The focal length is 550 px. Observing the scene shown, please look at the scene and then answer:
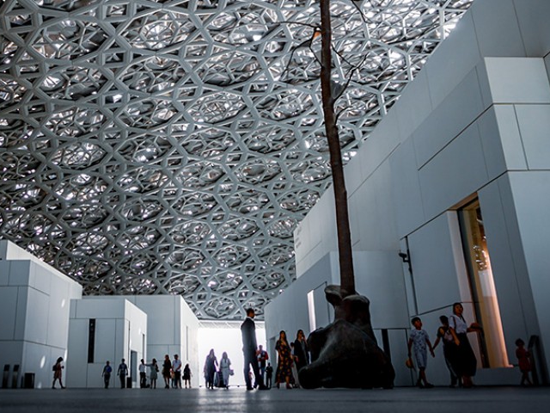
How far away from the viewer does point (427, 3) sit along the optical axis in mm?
26407

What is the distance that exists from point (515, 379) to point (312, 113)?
2620 centimetres

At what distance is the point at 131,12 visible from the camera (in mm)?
24048

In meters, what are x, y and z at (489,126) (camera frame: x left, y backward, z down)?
(-3.61, -9.63, -1.35)

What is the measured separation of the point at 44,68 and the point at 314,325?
62.2 ft

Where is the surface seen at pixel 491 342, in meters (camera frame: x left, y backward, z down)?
(-3.79, -9.99, 2.38)

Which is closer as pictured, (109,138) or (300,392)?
(300,392)

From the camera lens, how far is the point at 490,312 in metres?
10.2

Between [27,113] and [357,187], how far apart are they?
791 inches

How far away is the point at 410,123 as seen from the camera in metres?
15.3

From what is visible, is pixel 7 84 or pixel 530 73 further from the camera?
pixel 7 84

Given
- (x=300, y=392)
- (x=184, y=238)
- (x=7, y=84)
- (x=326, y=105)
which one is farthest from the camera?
(x=184, y=238)

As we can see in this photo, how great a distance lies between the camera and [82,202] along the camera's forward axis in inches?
1579

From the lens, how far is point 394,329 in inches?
575

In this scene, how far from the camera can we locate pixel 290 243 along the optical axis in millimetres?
49885

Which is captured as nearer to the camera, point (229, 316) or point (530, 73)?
point (530, 73)

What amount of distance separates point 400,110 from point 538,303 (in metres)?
8.67

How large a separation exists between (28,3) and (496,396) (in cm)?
2420

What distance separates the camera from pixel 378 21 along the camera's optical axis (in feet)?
90.0

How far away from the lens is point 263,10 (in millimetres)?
25866

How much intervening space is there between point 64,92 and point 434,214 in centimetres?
2312

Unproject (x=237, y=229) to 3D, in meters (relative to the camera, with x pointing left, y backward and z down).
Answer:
(3.31, -47.65, 1.99)

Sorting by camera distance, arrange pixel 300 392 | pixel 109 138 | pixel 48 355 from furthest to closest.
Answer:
pixel 109 138
pixel 48 355
pixel 300 392
